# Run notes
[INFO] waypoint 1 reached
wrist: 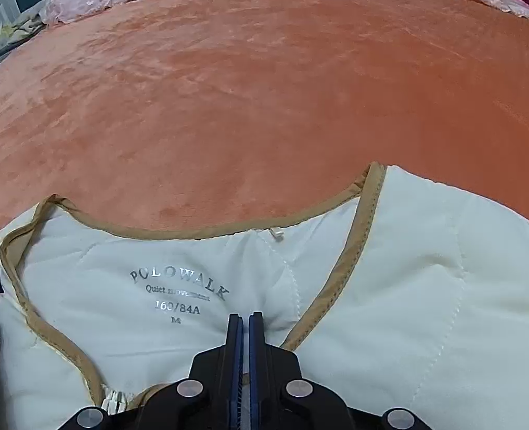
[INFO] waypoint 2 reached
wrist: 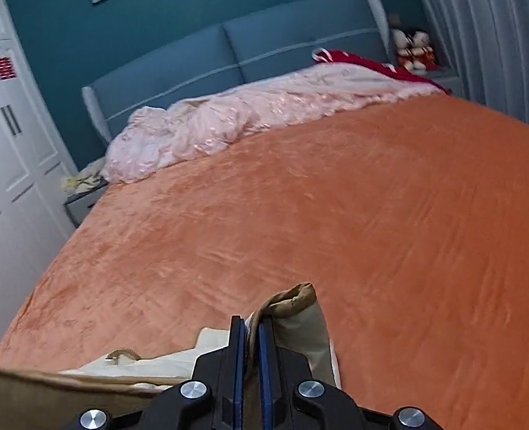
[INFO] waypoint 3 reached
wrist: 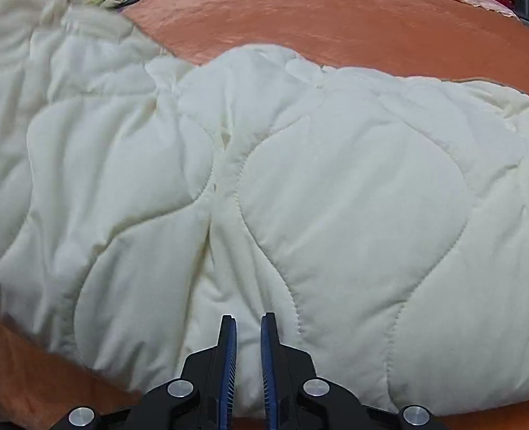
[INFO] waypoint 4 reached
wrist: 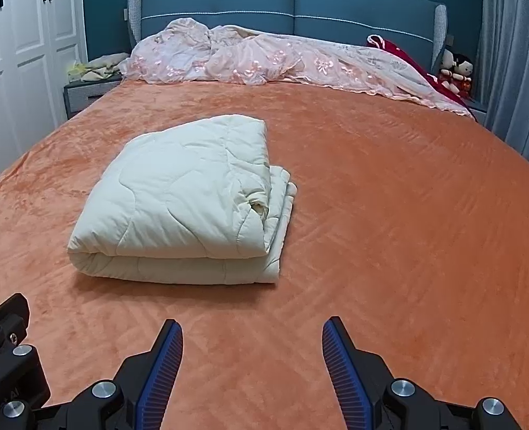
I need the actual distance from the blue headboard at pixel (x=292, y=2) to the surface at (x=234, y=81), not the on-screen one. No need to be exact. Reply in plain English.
Close to 782 mm.
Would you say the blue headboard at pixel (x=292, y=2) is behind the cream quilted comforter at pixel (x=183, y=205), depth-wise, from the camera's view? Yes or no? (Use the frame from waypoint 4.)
Yes.
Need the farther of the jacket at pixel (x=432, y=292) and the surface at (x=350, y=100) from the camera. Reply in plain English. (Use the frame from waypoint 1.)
The surface at (x=350, y=100) is further.
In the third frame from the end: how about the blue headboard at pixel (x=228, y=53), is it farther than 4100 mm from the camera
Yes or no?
No.
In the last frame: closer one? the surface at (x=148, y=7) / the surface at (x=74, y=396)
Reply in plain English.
That's the surface at (x=74, y=396).
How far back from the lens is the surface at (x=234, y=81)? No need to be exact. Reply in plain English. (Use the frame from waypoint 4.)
Approximately 1361 mm.
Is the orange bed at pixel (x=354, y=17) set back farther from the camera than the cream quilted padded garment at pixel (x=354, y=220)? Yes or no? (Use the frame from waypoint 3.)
Yes.
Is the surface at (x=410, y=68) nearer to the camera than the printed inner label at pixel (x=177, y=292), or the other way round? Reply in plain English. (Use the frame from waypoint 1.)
The printed inner label at pixel (x=177, y=292) sits closer.
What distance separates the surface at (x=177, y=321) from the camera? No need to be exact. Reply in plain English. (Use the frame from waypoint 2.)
That's 528 mm.
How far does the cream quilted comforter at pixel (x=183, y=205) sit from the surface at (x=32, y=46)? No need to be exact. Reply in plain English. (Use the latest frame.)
Somewhere around 1803 mm.
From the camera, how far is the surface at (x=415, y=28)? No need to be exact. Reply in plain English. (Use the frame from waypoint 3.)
The depth is 533 mm.
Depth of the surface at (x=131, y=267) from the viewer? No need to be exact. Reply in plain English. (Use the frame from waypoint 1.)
The camera is 127 mm from the surface at (x=131, y=267).
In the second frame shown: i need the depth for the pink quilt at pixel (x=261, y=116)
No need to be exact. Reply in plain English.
1453 mm, roughly.
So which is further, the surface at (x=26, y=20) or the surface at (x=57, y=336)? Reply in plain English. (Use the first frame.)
It's the surface at (x=26, y=20).
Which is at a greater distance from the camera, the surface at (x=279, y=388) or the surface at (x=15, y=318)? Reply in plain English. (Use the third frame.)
The more distant is the surface at (x=15, y=318).
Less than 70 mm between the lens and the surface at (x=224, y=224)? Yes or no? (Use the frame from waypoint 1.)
No.
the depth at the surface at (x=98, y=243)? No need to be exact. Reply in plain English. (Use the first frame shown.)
Roughly 138 mm.
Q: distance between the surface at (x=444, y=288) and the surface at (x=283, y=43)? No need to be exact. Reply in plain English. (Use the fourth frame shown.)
Just about 1409 mm.
